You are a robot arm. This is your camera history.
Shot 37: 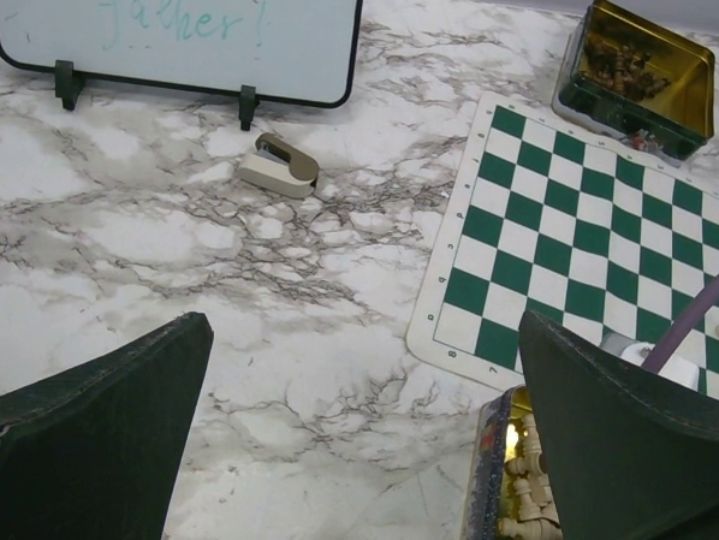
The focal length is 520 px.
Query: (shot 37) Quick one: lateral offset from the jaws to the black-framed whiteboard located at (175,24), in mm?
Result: 172 mm to the left
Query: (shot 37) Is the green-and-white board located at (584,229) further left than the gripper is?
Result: Nope
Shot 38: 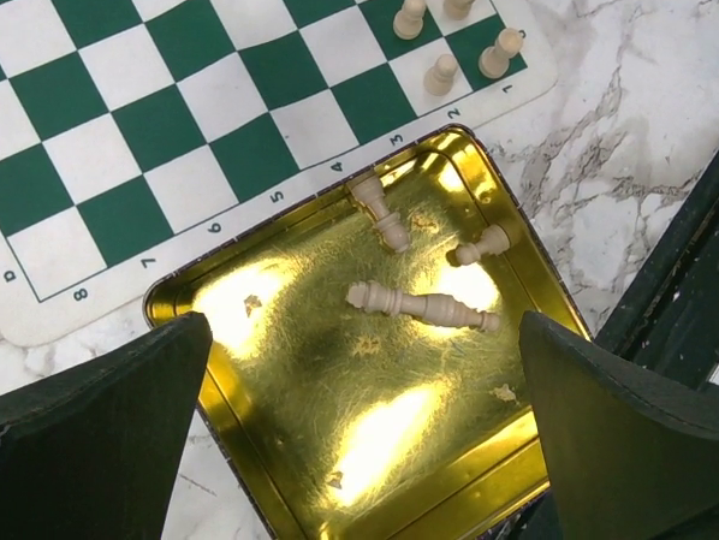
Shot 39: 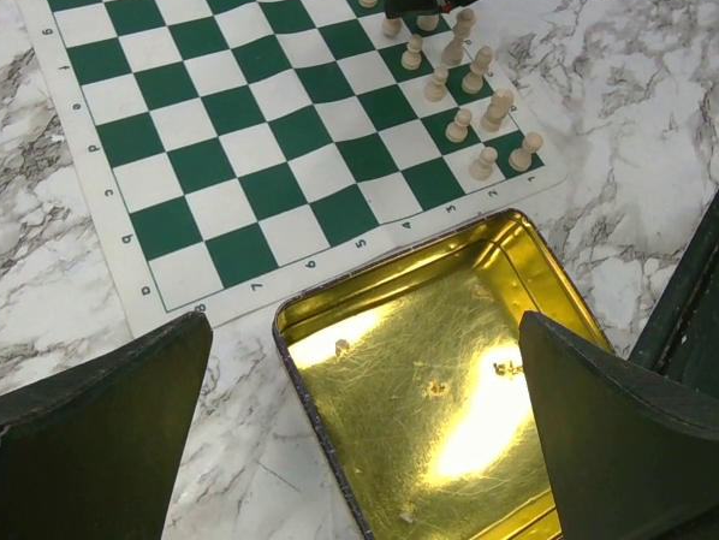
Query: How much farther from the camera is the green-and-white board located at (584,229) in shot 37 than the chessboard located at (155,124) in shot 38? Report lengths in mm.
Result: 252 mm
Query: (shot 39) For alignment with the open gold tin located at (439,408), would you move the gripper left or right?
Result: Right
